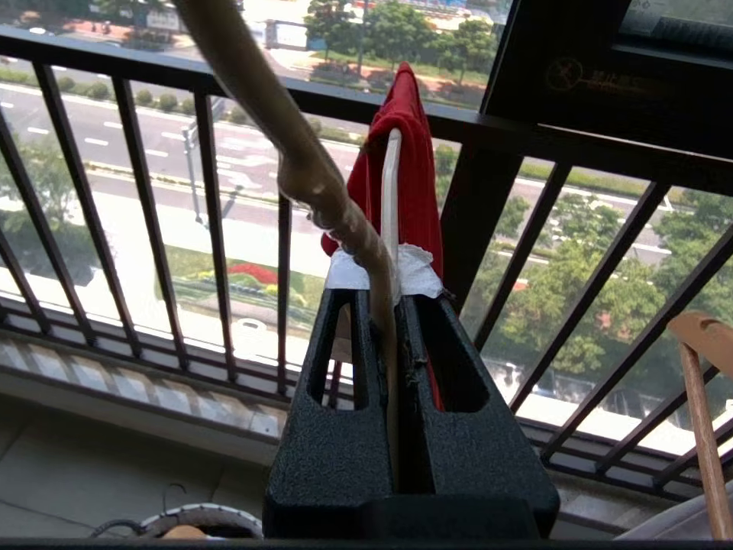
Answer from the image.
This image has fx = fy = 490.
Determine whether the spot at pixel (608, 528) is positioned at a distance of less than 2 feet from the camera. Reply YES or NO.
NO.
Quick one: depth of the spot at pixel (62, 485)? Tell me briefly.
Estimated at 4.3 feet.
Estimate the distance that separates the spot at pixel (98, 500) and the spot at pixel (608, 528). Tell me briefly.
I'd say 4.4 feet.
